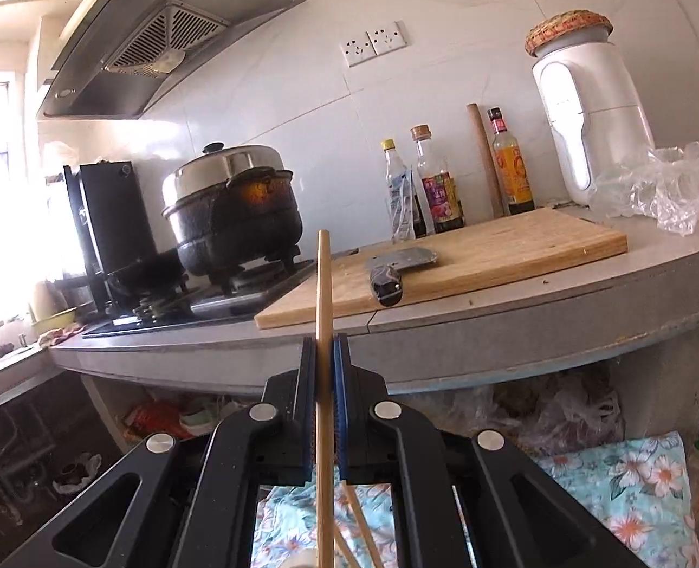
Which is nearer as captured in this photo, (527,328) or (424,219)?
(527,328)

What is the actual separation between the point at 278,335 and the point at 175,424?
823 mm

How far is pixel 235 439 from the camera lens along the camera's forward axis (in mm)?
68

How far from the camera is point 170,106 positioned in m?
0.995

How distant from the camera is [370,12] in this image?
68.6 centimetres

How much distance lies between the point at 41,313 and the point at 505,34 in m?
1.983

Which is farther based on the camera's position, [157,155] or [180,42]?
[157,155]

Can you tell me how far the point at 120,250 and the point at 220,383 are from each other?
0.962 m

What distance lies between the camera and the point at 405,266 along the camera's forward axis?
0.389 metres

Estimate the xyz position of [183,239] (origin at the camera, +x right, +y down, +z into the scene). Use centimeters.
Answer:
(-31.0, -8.1, 56.7)

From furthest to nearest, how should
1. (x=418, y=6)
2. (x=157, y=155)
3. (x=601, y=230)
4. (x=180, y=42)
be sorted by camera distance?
(x=157, y=155) > (x=180, y=42) > (x=418, y=6) > (x=601, y=230)

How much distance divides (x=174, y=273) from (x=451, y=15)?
1034 mm

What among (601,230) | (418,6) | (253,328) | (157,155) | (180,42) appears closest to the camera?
(601,230)

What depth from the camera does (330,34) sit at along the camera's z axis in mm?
743

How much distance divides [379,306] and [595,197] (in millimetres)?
394

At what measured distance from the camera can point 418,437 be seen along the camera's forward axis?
73mm

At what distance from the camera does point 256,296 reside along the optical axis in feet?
1.872

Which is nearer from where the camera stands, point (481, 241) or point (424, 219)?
point (481, 241)

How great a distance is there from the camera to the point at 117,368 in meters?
0.557

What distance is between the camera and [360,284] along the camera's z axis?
411 millimetres

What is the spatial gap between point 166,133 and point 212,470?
1334 millimetres

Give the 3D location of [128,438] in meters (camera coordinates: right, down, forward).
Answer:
(-0.705, 0.522, 0.826)

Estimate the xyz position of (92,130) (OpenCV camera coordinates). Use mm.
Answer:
(-1282, -762, 1171)
